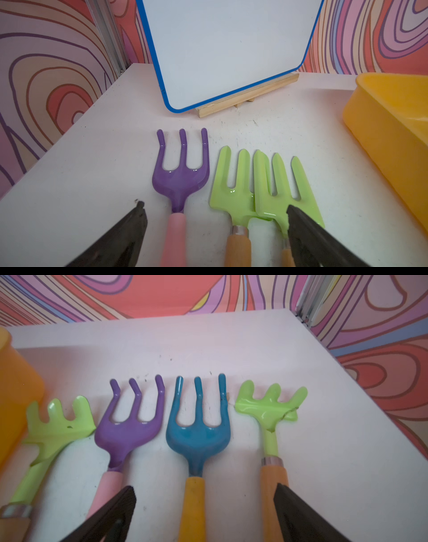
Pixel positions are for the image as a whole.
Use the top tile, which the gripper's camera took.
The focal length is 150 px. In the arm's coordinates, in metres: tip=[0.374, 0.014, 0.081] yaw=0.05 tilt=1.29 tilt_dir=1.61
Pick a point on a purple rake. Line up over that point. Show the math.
Purple rake: pixel (180, 175)
Spot straight below the gripper: (212, 245)
Error right in the picture ≈ -0.040 m
Error up in the picture ≈ 0.066 m
Picture right, in the arm's axes = (cos(yaw), sin(yaw)) = (cos(0.05), sin(0.05)) = (0.999, 0.050)
Picture up, in the arm's axes = (-sin(yaw), cos(yaw)) = (-0.050, 0.999)
Move = error right × picture right + error up × picture up = -0.040 × (0.999, 0.050) + 0.066 × (-0.050, 0.999) = (-0.043, 0.064) m
New position = tip + move = (0.374, 0.014) + (-0.043, 0.064) = (0.331, 0.078) m
Distance to move = √((-0.043)² + 0.064²) = 0.077 m
Already lined up (within 0.02 m)? 0.077 ≥ 0.02, so no
